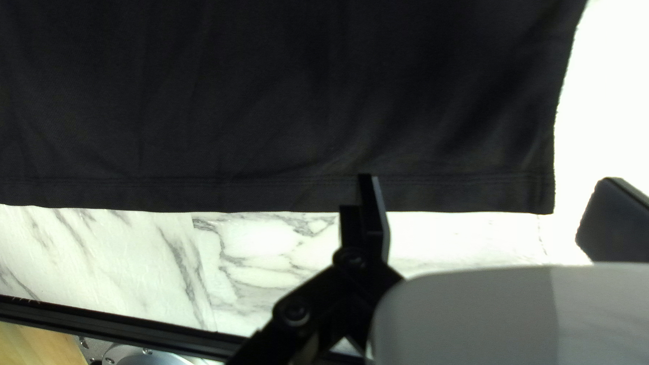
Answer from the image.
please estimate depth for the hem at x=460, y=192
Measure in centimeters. 20.3 centimetres.
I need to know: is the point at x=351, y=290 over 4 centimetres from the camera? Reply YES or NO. YES.
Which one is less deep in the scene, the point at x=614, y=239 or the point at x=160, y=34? The point at x=614, y=239.
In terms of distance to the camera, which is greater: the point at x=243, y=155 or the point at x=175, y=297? The point at x=175, y=297.
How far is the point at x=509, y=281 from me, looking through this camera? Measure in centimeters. 7.5 centimetres.
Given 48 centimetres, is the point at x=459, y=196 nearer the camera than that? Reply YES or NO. YES.
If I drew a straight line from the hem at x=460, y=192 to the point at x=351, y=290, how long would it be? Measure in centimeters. 13.0 centimetres.
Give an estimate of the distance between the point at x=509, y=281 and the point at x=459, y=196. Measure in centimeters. 13.6 centimetres.
